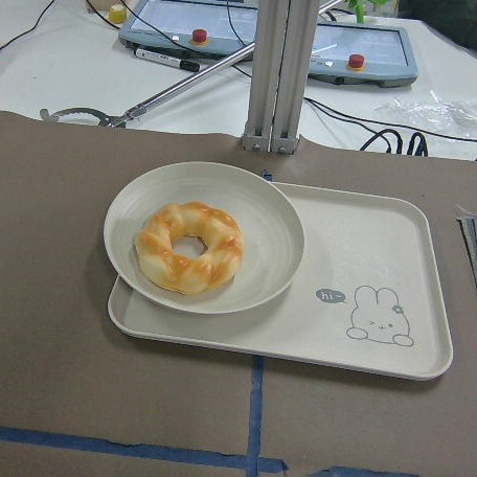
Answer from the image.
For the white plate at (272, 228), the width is 8 inches.
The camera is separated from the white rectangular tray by 19 inches.
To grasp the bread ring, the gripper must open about 4 inches.
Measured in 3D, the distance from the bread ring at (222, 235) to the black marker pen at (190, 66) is 23 inches.
